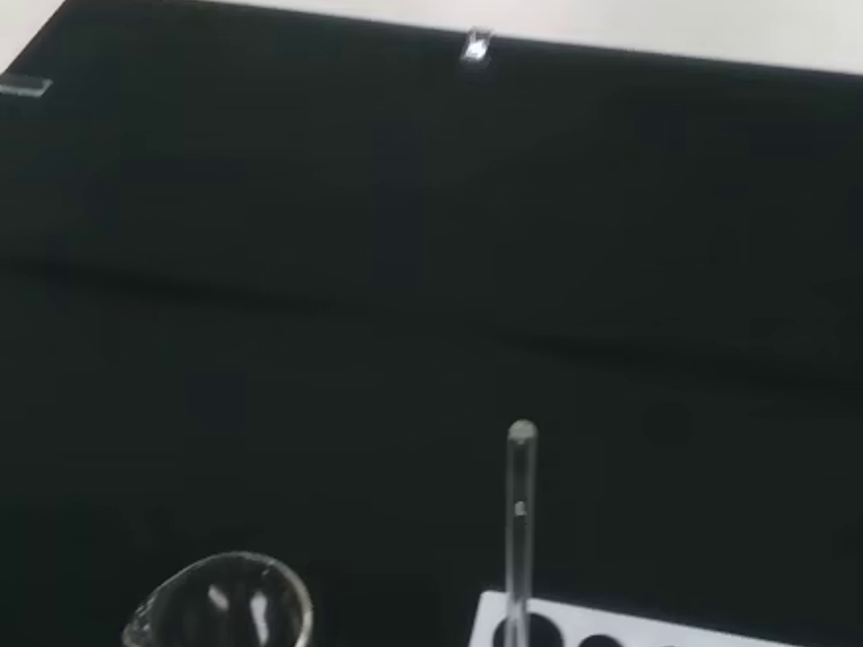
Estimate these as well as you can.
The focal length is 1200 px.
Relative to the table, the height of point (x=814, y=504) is 0 mm.
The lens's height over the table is 526 mm.
